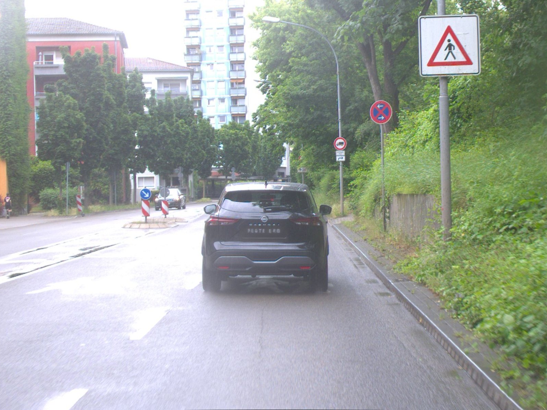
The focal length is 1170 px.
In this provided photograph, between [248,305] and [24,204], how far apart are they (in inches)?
2275

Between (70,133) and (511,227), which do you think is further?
(70,133)

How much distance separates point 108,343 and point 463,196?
693cm

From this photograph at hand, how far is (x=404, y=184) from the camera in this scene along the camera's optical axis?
1073 inches

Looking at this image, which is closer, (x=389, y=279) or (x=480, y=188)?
(x=480, y=188)

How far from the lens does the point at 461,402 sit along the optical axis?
8425mm

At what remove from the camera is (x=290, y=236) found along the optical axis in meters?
15.9

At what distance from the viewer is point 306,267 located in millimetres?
15829

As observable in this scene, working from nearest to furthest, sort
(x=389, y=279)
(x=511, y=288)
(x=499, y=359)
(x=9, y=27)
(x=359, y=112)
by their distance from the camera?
1. (x=499, y=359)
2. (x=511, y=288)
3. (x=389, y=279)
4. (x=359, y=112)
5. (x=9, y=27)

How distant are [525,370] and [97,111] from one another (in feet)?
234

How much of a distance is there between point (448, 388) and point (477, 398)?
48cm

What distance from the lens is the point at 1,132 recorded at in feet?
228

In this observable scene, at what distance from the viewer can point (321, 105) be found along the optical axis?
205 ft

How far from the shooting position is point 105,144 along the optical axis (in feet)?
259

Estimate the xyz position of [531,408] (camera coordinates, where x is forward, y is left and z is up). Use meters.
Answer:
(7.77, -1.71, -1.34)

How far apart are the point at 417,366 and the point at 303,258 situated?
18.8 feet

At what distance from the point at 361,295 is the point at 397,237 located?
458 inches

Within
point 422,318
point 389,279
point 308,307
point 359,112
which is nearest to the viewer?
point 422,318

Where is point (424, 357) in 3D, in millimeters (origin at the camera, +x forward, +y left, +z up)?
(10593, -1362, -1370)

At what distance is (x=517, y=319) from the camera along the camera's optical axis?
8.90 meters

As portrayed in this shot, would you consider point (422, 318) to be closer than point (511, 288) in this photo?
No

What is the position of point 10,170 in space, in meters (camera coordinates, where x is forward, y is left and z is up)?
(69.61, 15.62, 2.04)

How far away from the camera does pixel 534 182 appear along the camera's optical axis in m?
13.8
